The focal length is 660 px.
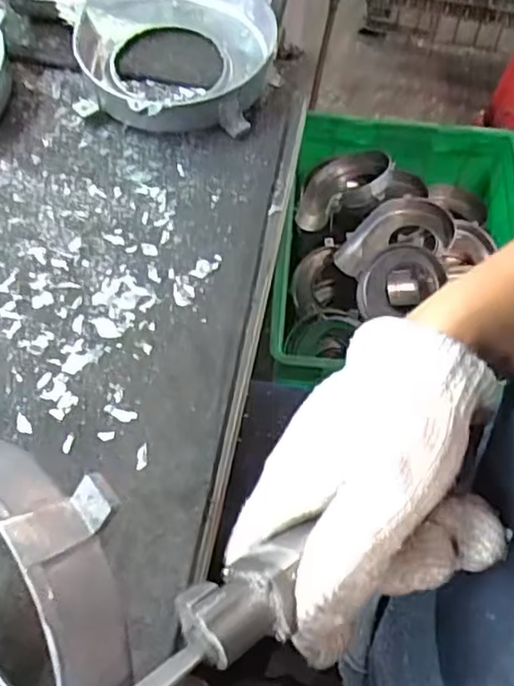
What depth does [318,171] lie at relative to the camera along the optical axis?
3.870ft

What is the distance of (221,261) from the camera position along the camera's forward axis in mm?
422

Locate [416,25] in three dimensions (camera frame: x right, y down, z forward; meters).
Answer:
(0.336, -0.663, 1.412)

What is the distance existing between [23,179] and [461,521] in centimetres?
35.7

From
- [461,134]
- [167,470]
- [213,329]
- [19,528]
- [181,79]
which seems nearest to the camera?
[19,528]

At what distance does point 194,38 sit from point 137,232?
0.580ft

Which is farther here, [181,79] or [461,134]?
[461,134]

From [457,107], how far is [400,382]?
52.56 inches

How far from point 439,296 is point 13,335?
24.5 cm

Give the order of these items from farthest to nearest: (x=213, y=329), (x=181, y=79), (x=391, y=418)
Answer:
(x=181, y=79)
(x=213, y=329)
(x=391, y=418)

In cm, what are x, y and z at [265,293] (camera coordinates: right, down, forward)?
(0.6, -3.1, 42.1)

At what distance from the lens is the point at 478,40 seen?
140.5 centimetres

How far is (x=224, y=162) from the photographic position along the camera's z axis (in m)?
0.468

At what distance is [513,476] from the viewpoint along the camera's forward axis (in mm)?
291

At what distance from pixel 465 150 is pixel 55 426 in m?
0.974

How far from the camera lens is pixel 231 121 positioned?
472 millimetres

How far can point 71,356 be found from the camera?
0.386 metres

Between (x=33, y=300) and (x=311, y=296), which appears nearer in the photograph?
(x=33, y=300)

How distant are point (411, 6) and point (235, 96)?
1.099 metres

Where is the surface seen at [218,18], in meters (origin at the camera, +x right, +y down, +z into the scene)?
(-0.028, -0.244, 0.519)

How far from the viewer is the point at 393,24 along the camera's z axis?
4.675 feet

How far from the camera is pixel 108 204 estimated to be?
1.467 ft

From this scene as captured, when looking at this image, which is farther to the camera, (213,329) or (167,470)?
(213,329)
